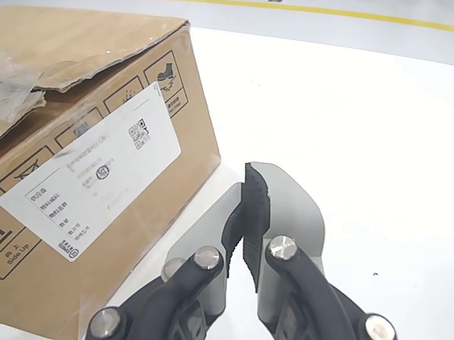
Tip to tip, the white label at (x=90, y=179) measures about 12.7 centimeters.
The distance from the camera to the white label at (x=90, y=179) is 19.3 centimeters.
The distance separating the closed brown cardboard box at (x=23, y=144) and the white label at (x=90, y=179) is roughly 5.0 centimeters.
